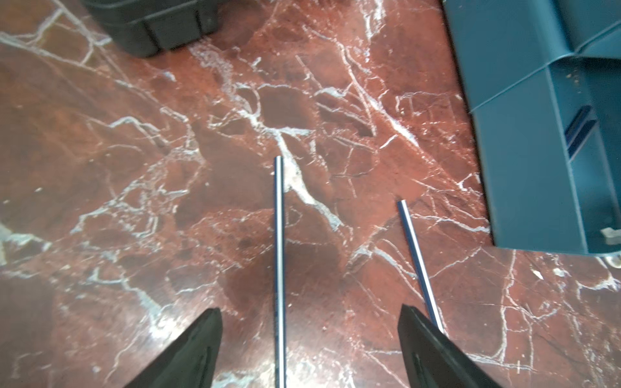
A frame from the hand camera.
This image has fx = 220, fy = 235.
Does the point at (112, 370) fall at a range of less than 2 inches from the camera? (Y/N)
N

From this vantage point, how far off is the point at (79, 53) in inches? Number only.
5.9

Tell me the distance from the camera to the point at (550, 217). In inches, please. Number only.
6.2

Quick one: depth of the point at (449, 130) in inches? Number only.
8.3

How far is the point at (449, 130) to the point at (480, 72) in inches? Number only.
2.1

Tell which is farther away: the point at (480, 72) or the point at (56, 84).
point at (480, 72)

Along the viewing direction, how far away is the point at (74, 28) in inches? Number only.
6.0

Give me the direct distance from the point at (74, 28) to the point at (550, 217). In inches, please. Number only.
14.2

